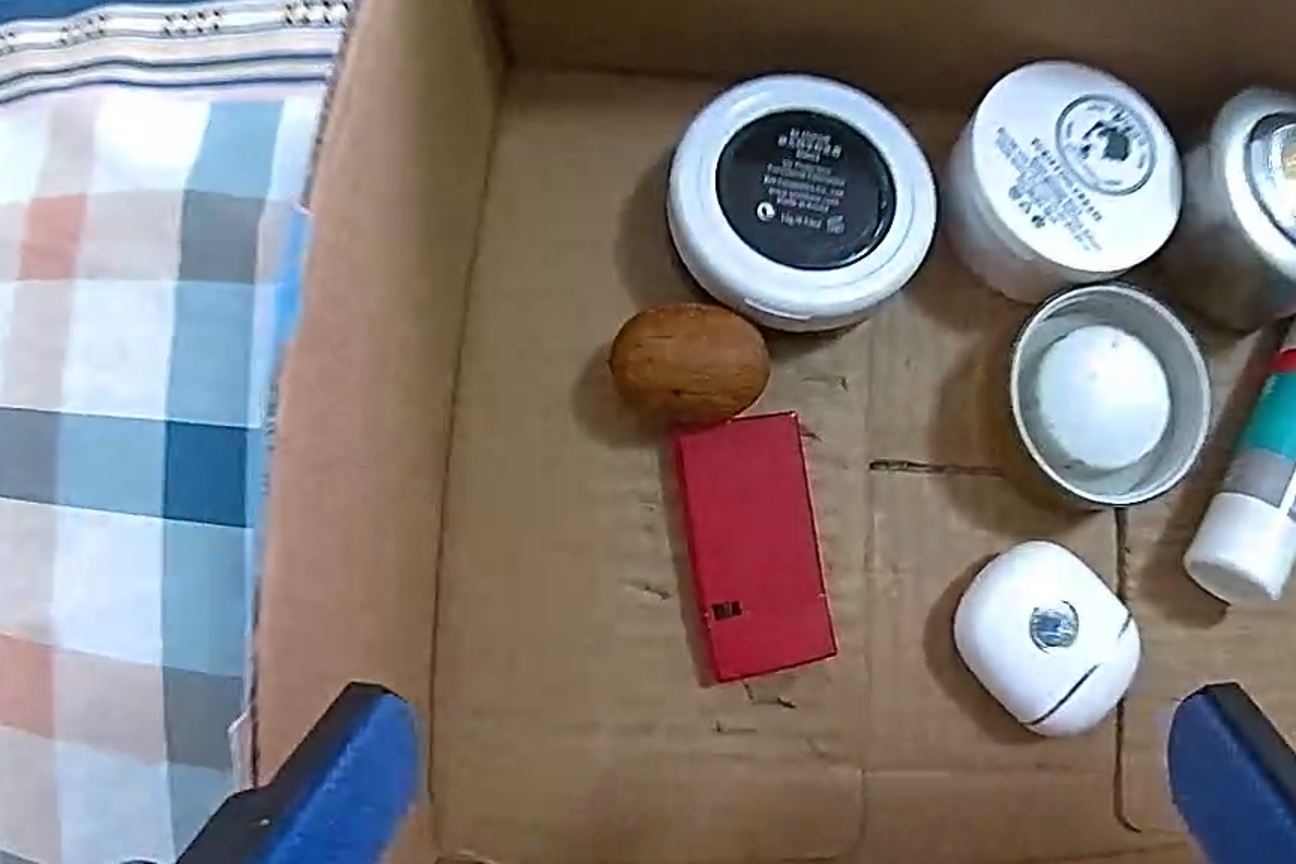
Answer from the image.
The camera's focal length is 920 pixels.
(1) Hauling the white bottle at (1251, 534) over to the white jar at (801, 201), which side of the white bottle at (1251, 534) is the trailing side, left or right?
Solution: Right
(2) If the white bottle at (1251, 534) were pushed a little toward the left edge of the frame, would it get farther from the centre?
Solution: No
